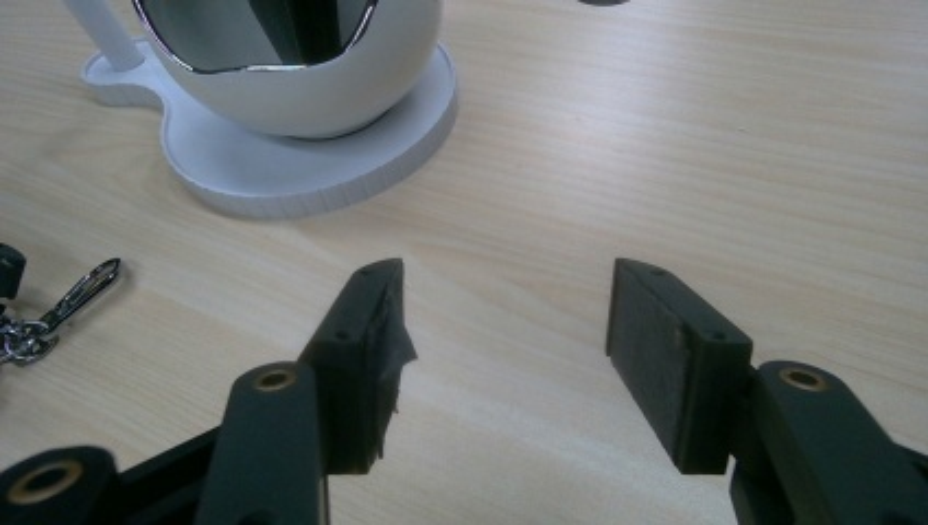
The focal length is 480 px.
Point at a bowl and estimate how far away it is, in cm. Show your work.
Location: (329, 75)
Edge pixels: (167, 68), (423, 68)
Size in pixels = 423 - 167 = 256 px
Actual size ~ 10.6 cm
Depth = focal length * actual size / size in pixels = 480 * 10.6 / 256 = 19.9 cm
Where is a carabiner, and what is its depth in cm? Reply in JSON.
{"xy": [84, 289], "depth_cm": 21.1}
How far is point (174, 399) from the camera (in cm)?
17.9
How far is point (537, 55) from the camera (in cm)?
29.0
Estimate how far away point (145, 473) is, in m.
0.060
